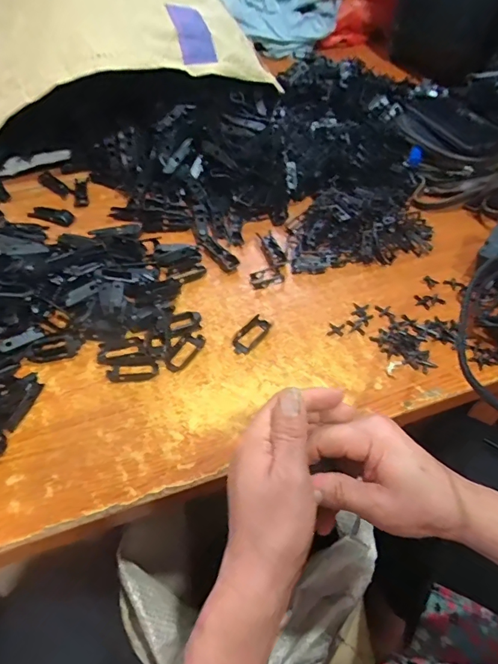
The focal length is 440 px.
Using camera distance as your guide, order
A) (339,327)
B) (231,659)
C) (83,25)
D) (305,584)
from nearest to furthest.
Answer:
(231,659) → (305,584) → (339,327) → (83,25)

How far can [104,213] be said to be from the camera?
1.983 ft

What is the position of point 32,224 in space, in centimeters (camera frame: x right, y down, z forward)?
(-29.4, -14.7, 59.9)

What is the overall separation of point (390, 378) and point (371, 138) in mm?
409

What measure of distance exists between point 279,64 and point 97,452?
0.991m

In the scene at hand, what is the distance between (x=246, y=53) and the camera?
0.696 meters

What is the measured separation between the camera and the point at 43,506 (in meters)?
0.350

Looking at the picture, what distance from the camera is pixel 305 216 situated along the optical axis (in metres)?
0.582

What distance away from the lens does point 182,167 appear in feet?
2.018

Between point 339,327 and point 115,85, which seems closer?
point 339,327

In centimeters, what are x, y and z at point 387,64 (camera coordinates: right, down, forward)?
(34.2, -66.0, 108.6)

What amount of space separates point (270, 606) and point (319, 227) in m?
0.430

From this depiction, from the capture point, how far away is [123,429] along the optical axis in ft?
1.295

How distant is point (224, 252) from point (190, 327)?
122 millimetres

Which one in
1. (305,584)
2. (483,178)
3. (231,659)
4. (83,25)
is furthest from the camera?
(483,178)

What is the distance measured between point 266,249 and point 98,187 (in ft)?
0.920

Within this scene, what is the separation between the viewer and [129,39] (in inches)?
23.28

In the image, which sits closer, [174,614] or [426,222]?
[174,614]

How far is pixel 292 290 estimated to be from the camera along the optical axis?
51.3 centimetres

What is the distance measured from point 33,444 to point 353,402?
29.2 cm

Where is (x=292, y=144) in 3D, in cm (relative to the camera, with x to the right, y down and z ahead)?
(6.2, -27.2, 63.7)

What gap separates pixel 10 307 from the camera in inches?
17.26

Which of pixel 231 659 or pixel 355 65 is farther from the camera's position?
pixel 355 65
